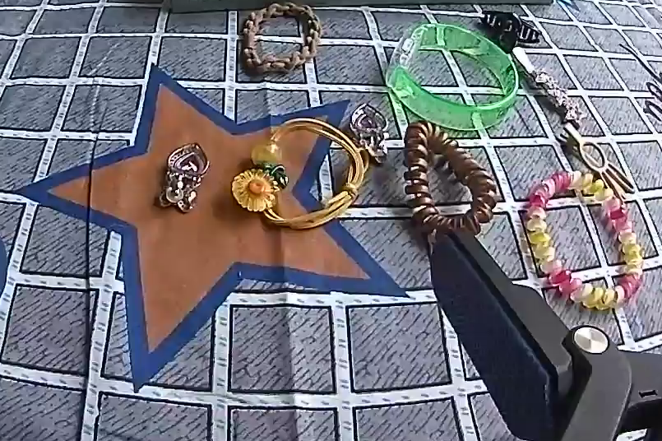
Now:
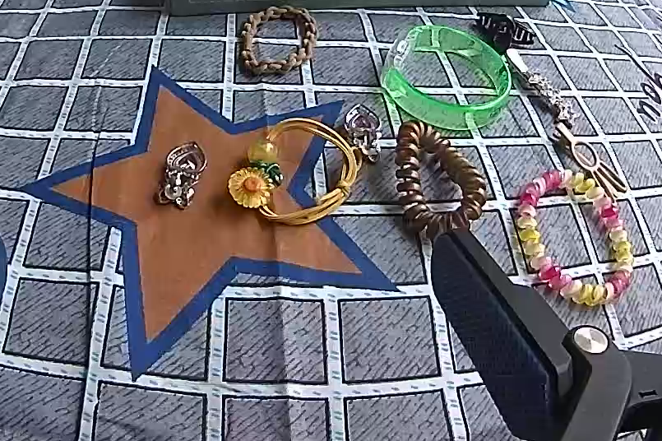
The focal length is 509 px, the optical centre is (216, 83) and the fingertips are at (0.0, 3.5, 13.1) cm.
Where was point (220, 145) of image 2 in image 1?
[222, 146]
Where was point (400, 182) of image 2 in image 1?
[409, 184]
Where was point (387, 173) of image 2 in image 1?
[395, 175]
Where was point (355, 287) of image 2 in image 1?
[363, 293]
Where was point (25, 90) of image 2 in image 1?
[22, 89]
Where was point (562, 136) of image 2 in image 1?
[570, 136]
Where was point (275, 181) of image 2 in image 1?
[280, 183]
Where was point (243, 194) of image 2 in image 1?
[247, 197]
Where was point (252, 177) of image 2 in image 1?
[257, 179]
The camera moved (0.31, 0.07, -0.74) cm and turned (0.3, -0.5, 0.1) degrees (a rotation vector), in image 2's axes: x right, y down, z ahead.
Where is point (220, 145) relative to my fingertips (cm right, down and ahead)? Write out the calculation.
In image 1: (222, 146)
Lens distortion: small
Without the rotation = (222, 146) rotated by (-0.3, 0.5, -0.1) degrees = (227, 149)
Parallax in x = 227 - 220 = 7 px, too small to triangulate
Estimated depth: about 23.9 cm
Right of the camera = (x - centre x) * depth / focal length = (220 - 216) * 23.9 / 509 = 0.2 cm
Down from the camera = (y - centre y) * depth / focal length = (145 - 83) * 23.9 / 509 = 2.9 cm
Offset = (right, down, depth) - fingertips = (0.2, 2.9, 23.9) - (0.0, 3.5, 13.1) = (0.2, -0.6, 10.8) cm
Would the fingertips close on that exact spot? no
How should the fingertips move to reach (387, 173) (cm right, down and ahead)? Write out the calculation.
In image 1: (395, 175)
Lens distortion: too large to triangulate
Estimated depth: about 22.1 cm
Right of the camera: about 7.9 cm
Down from the camera: about 4.1 cm
Offset = (right, down, depth) - fingertips = (7.9, 4.1, 22.1) - (0.0, 3.5, 13.1) = (7.9, 0.6, 9.0) cm
Would the fingertips close on that exact spot? no
